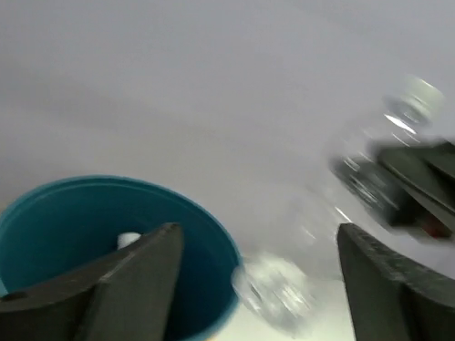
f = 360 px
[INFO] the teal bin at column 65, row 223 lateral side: left
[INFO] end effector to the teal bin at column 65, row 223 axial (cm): 14.9
